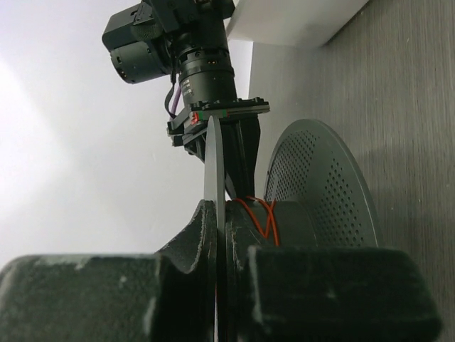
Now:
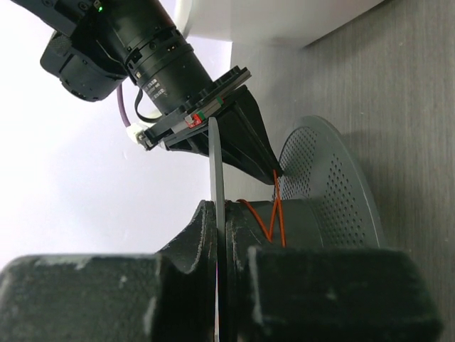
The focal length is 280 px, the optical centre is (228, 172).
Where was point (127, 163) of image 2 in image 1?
[155, 164]
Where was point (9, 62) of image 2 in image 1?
[55, 73]
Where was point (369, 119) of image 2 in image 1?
[383, 103]
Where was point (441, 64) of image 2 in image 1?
[440, 52]
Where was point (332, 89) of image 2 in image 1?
[350, 83]
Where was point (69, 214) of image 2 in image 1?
[102, 209]
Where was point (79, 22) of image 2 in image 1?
moved
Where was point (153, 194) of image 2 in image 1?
[179, 192]
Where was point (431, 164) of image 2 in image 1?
[435, 129]
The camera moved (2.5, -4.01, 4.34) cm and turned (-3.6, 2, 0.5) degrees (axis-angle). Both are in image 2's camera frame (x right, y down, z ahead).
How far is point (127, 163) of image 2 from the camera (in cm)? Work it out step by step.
Match in image 1: (155, 164)
Lens distortion: small
With the camera's turn undone = (155, 164) rotated by (3.6, -2, -0.5) degrees = (144, 147)
Disparity in x = 144 - 127 = 17 px
Pixels from centre = 144 - 228 = -84 px
Depth = (focal length * move right - pixels from centre * move ahead) / disparity = (280 * 2.5 - (-84) * 4.34) / 17 = (700 - (-364.56)) / 17 = 1064.56 / 17 = 62.6 cm
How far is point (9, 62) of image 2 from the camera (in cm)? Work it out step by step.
Match in image 1: (55, 73)
Lens distortion: small
With the camera's turn undone = (55, 73) rotated by (3.6, -2, -0.5) degrees = (36, 52)
Disparity in x = 36 - 9 = 27 px
Pixels from centre = 36 - 228 = -192 px
Depth = (focal length * move right - pixels from centre * move ahead) / disparity = (280 * 2.5 - (-192) * 4.34) / 27 = (700 - (-833.28)) / 27 = 1533.28 / 27 = 56.8 cm
